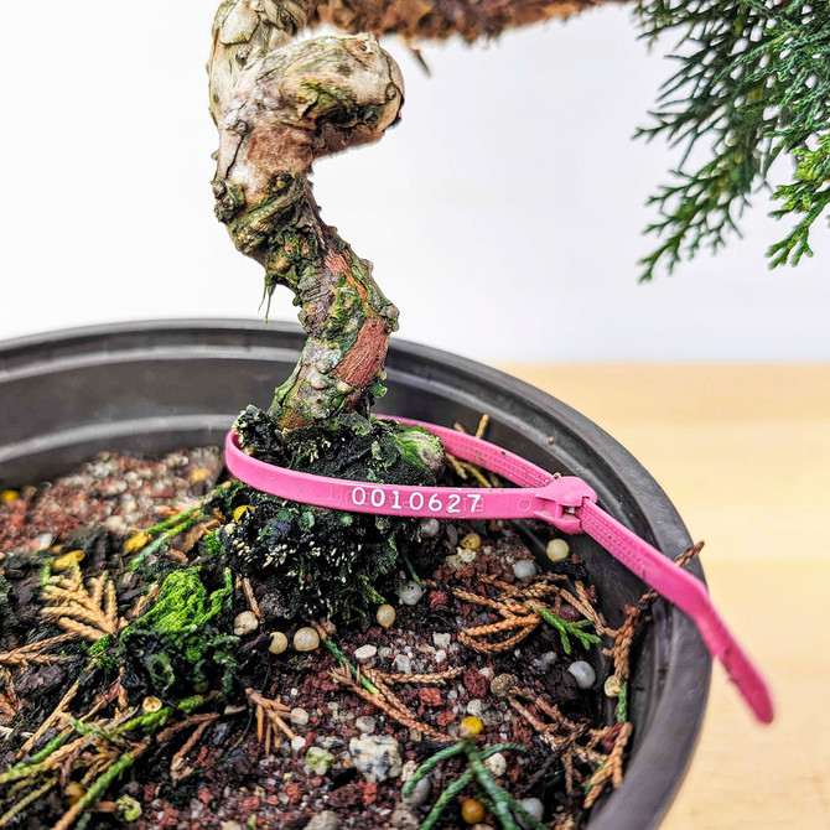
between the moss patch at (181, 638) and point (726, 26) which is further from camera

point (726, 26)

Tell me which of the pink zip tie and point (161, 335) is more distant from the lens.

point (161, 335)

Give an estimate of the distance between the pink zip tie at (519, 503) and the moss patch at (181, 638). Give it in meters.

approx. 0.058m

Would you say point (323, 492) sits under 0.07m away from the camera? Write 1 for yes and 0 for no.

0

How far away from the viewer does point (361, 47) sit, in meters?

approx. 0.159m

If you stretched a string from point (726, 26) straight to point (361, 47), how long would it be, in meters?

approx. 0.081m

